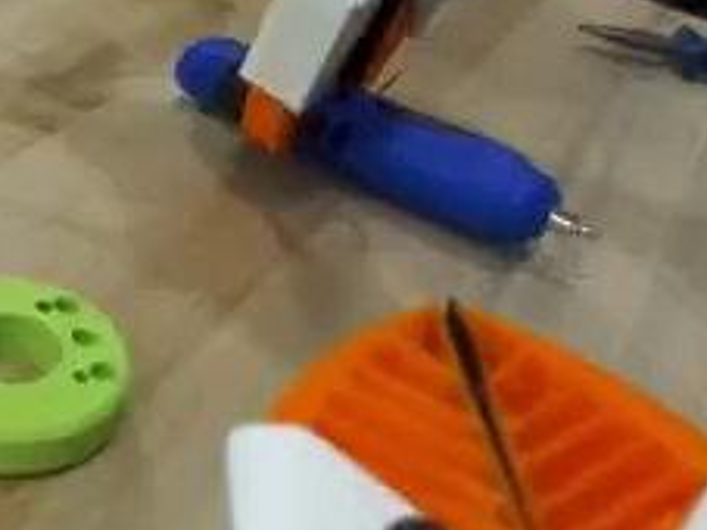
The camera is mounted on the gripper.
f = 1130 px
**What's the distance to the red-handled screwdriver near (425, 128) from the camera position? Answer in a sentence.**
I can't answer that: there isn't a red-handled screwdriver in the photo.

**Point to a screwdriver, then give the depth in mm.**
(387, 157), 558 mm

